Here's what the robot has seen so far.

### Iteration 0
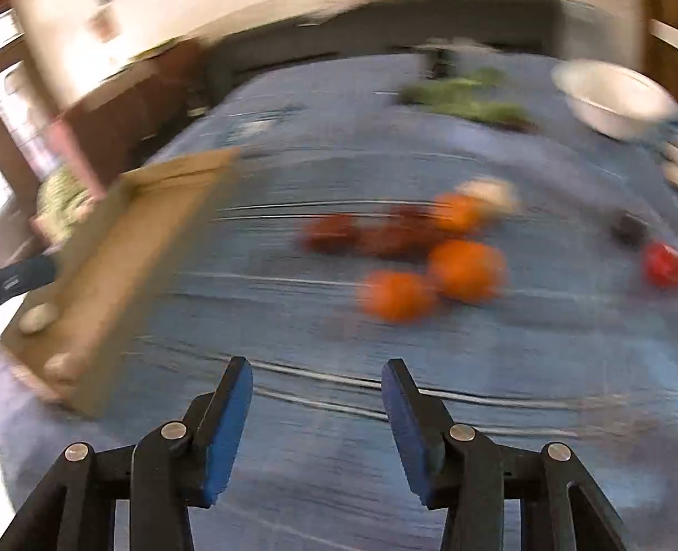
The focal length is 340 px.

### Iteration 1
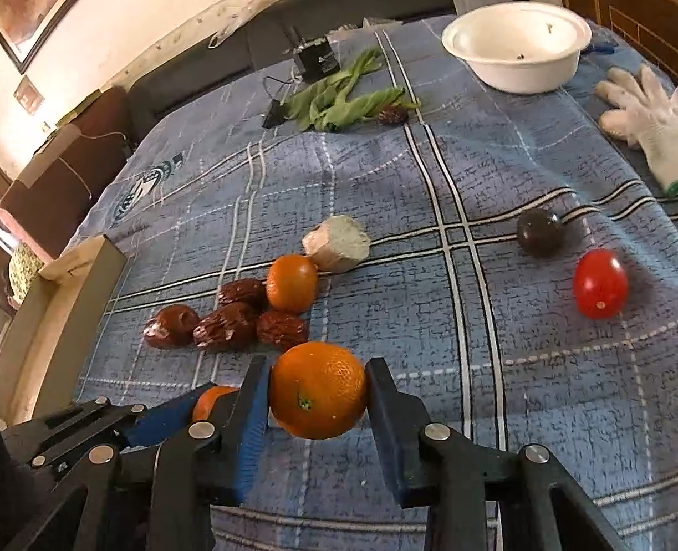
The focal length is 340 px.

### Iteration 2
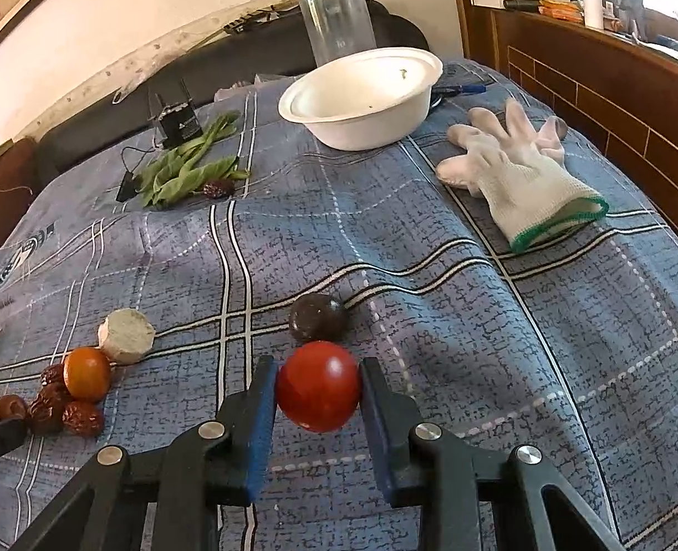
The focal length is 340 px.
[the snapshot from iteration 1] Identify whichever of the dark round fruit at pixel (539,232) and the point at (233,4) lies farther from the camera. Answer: The point at (233,4)

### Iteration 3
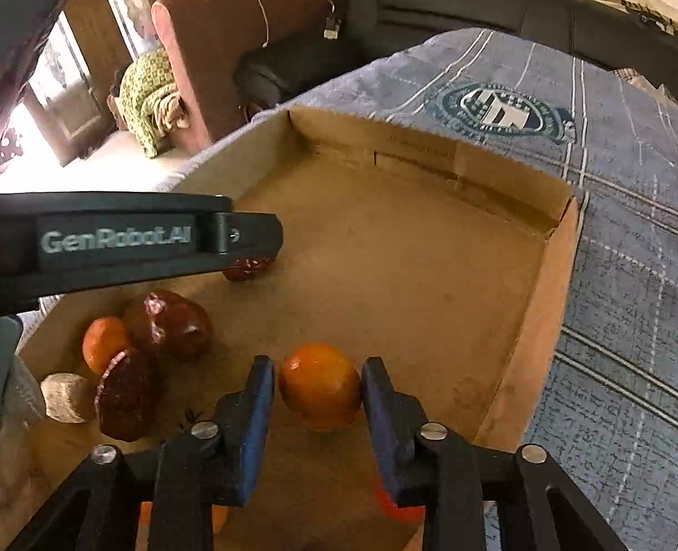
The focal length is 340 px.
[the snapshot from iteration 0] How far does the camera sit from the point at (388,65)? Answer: 0.550 m
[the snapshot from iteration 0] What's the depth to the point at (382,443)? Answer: 0.148 m
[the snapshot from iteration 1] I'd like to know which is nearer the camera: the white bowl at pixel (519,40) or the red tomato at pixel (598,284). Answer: The red tomato
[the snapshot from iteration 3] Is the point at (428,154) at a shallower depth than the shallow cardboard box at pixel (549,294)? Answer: No
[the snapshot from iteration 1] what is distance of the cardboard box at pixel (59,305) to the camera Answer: 0.326 m
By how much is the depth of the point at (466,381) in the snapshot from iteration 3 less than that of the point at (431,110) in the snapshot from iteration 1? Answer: 0.140 m
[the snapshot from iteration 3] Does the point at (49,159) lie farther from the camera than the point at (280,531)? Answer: Yes
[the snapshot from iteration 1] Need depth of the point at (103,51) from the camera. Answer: 1.259 m
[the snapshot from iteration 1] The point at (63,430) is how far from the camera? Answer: 0.115 m
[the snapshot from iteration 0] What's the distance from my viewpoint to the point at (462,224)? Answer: 0.211 m
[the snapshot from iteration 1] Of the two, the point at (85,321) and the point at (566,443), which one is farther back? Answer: The point at (85,321)
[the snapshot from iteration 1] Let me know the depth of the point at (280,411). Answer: 0.107 m
